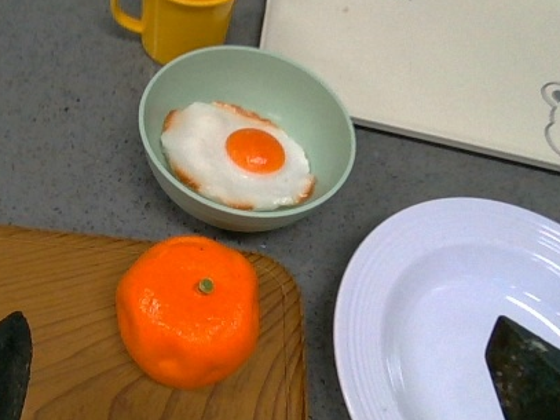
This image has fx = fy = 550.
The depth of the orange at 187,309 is 0.254 m.
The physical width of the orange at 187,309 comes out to 0.069 m.
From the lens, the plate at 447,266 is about 0.351 m away.
